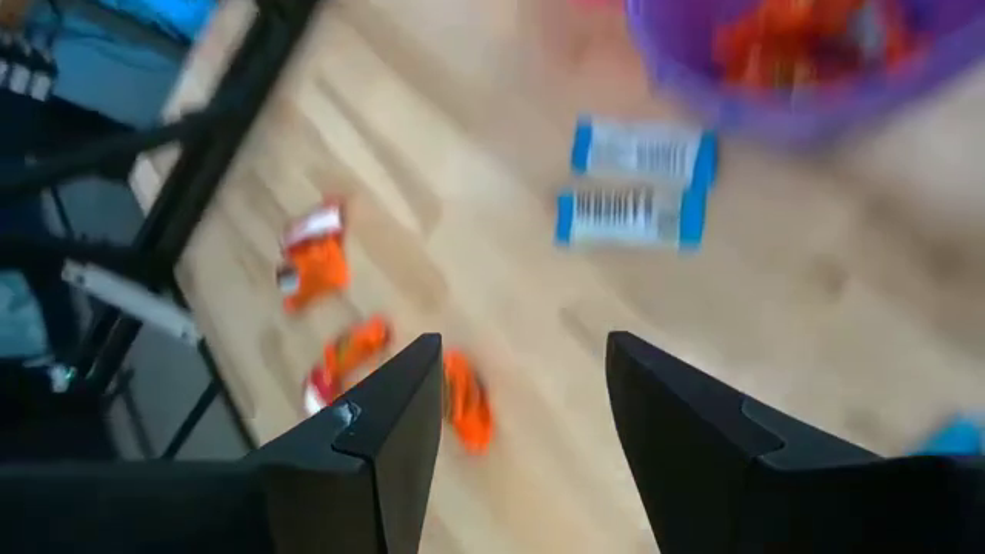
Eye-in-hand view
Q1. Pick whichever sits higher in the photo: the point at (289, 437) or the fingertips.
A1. The fingertips.

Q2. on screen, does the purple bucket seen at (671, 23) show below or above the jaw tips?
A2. Above.

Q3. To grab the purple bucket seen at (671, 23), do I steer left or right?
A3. Right.

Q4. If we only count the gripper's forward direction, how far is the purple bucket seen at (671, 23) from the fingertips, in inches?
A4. 7.3 inches.

